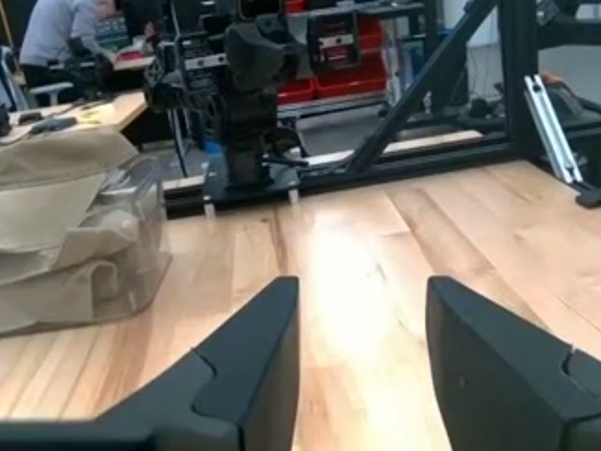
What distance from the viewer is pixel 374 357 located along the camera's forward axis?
1.403 feet

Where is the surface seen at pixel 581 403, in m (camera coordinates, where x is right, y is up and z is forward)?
(0.029, -0.018, 0.062)

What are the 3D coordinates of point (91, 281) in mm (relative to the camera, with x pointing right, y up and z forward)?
(-183, -49, 530)

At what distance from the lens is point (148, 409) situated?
6.3 cm

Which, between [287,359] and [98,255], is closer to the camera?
[287,359]

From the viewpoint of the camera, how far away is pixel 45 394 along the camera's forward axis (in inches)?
17.57

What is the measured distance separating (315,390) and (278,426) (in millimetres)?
330

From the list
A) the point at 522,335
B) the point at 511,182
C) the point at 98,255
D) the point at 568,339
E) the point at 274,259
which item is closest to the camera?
the point at 522,335

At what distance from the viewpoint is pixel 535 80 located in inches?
29.65

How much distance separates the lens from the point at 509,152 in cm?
79.7

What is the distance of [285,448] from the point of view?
3.51 inches

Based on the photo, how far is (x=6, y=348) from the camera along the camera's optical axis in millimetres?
523

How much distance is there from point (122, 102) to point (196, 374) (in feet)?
8.660

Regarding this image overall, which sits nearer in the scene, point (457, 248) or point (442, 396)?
point (442, 396)

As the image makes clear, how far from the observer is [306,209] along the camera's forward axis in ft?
2.428

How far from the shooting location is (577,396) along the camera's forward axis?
2.48 inches

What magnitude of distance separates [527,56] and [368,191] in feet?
0.867

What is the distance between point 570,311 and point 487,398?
40.7cm

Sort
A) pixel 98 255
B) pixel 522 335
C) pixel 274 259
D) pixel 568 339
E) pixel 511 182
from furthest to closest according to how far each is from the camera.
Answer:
pixel 511 182, pixel 274 259, pixel 98 255, pixel 568 339, pixel 522 335

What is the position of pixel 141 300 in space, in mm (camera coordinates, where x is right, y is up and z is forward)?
(-144, -68, 549)

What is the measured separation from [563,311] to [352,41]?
13.40 inches

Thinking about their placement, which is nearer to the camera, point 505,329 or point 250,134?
point 505,329

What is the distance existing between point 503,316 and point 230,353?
0.130ft
